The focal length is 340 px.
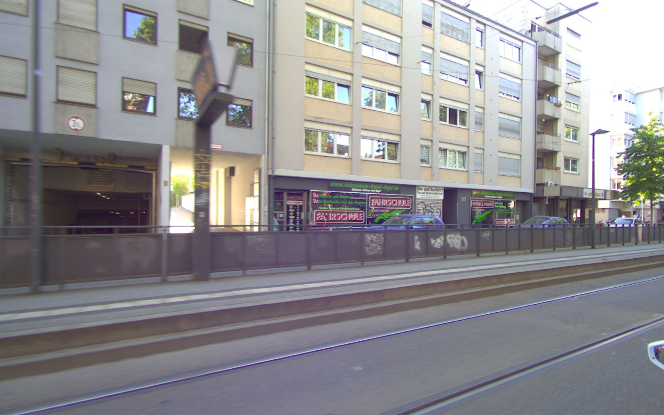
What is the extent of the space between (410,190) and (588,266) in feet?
41.6

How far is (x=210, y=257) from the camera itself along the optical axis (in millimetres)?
6367

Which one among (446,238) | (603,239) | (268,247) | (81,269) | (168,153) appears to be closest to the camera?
(81,269)

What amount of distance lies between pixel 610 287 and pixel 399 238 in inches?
179

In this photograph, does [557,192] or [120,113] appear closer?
[120,113]

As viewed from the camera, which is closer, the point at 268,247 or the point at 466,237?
the point at 268,247

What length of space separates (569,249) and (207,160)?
39.0 feet

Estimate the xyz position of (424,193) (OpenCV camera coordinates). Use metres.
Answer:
(5.72, -1.01, 21.67)

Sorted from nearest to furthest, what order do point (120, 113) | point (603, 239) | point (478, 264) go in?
point (478, 264) < point (120, 113) < point (603, 239)

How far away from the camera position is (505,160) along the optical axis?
1021 inches

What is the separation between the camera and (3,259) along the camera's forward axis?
4968mm

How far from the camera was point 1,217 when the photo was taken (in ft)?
49.1

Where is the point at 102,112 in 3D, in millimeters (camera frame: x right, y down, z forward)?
(-8875, -3576, 13000)

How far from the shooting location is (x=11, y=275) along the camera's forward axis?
5.00 metres

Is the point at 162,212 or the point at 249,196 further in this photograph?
the point at 249,196

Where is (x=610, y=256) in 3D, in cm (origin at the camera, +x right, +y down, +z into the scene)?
(788, 126, 973)

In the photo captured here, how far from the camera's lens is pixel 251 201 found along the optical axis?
16907 millimetres

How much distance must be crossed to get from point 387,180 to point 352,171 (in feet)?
7.87

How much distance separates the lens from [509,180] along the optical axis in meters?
26.2

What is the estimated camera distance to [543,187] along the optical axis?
89.8 feet

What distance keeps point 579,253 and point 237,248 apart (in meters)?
10.0

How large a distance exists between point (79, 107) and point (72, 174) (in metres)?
12.0

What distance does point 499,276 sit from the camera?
696cm
